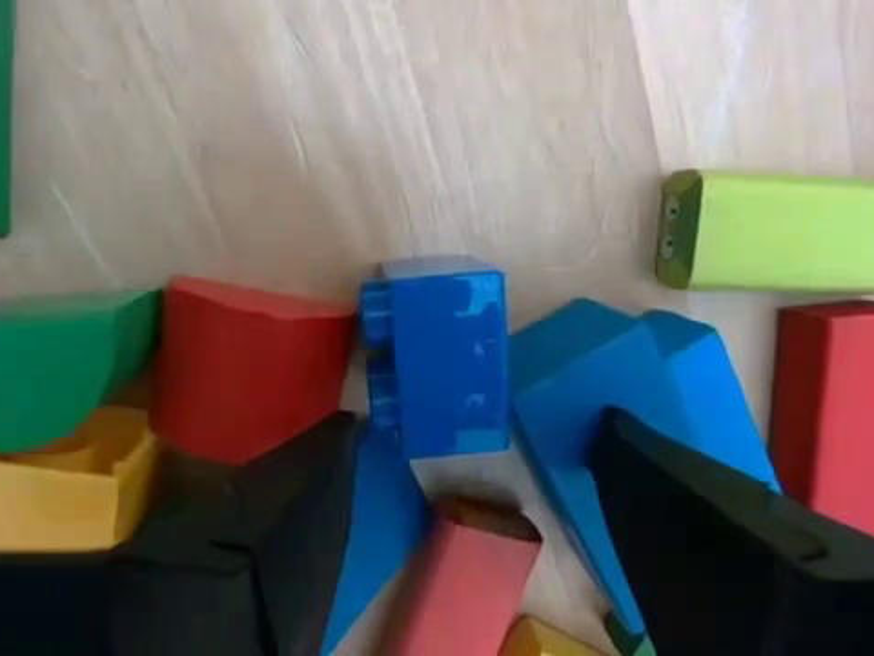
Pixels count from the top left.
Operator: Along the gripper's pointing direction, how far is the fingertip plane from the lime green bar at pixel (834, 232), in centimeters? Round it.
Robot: Approx. 2 centimeters.
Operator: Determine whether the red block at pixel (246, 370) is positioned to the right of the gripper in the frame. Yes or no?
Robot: No.
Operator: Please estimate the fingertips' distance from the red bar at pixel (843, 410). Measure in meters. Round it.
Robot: Around 0.08 meters, I'd say.
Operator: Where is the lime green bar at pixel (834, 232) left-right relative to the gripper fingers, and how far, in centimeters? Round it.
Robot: For the lime green bar at pixel (834, 232): 7 centimeters to the right.
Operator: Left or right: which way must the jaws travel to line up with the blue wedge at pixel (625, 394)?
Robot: I'd say right.
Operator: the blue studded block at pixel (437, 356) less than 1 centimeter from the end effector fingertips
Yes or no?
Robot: No.
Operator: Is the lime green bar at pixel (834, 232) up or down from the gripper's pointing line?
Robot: To aim directly at the lime green bar at pixel (834, 232), the end effector must shift, in its own frame, up.
